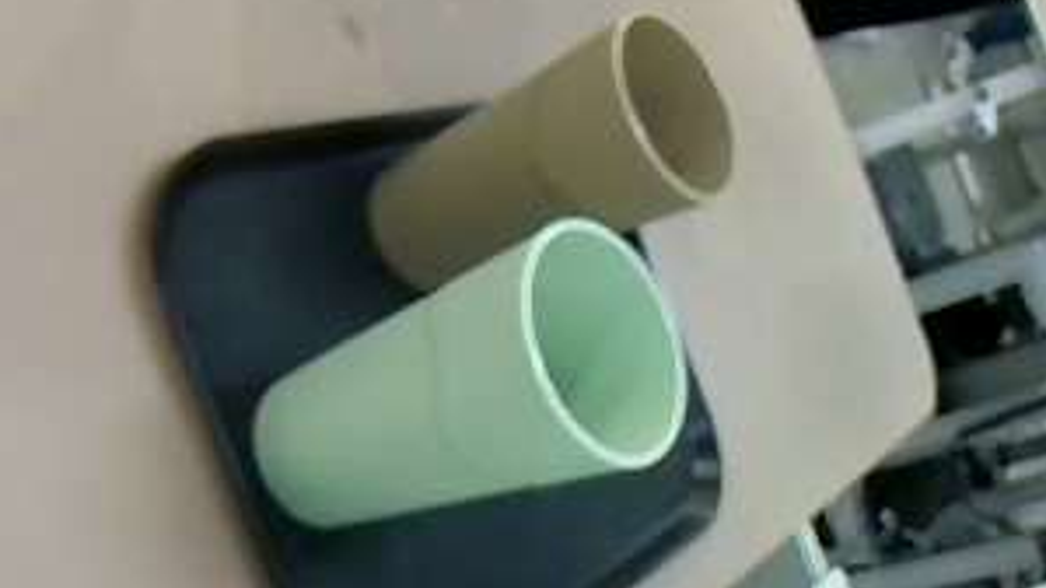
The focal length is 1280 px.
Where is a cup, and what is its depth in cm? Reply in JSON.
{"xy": [617, 134], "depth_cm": 49.5}
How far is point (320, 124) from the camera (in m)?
0.558
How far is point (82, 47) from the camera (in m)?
0.473
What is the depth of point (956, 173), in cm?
297.4
